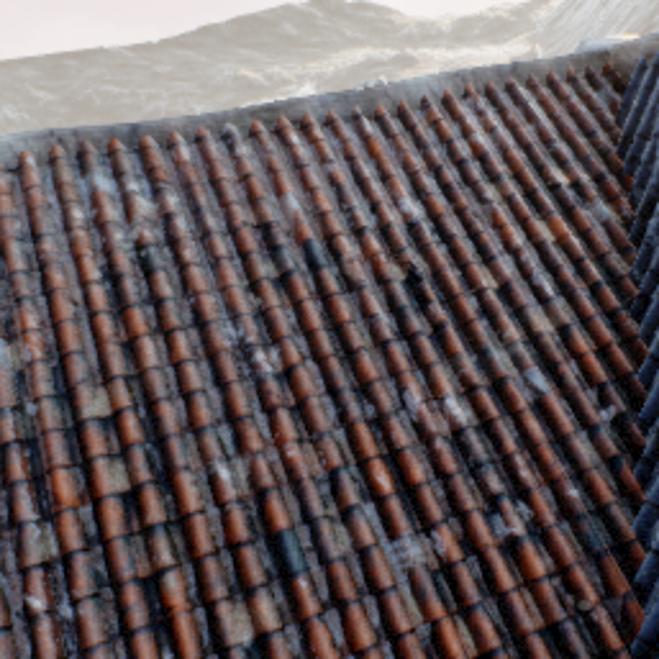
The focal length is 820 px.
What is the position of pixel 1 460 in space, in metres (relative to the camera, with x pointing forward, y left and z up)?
(4.27, 1.60, -0.64)

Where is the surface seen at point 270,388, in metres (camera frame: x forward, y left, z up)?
(4.55, 0.30, -0.31)

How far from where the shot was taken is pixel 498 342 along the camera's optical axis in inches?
193

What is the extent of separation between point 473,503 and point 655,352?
151 cm

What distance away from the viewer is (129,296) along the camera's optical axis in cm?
482

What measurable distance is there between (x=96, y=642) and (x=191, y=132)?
3.32 meters

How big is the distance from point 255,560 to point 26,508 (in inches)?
43.8

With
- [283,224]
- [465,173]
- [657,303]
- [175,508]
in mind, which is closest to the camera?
[175,508]

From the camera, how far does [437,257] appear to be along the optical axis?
17.0ft

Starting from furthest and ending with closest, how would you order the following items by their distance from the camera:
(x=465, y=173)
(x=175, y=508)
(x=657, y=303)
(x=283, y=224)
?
1. (x=465, y=173)
2. (x=283, y=224)
3. (x=657, y=303)
4. (x=175, y=508)

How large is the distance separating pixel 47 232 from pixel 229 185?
1.14 m

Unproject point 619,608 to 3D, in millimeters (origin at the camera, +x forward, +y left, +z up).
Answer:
(4002, -1457, -1388)

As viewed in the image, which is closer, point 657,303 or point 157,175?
point 657,303

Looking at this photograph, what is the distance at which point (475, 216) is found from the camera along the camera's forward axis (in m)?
5.46

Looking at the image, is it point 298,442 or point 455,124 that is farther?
point 455,124

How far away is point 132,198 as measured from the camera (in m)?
5.25

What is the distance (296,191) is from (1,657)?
3.16 m

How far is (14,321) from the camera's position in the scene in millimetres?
4743

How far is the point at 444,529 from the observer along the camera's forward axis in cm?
415

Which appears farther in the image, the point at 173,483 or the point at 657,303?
the point at 657,303

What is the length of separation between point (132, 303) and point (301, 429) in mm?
1223

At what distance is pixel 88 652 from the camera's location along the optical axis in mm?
3749

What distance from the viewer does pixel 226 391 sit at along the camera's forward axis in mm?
4537
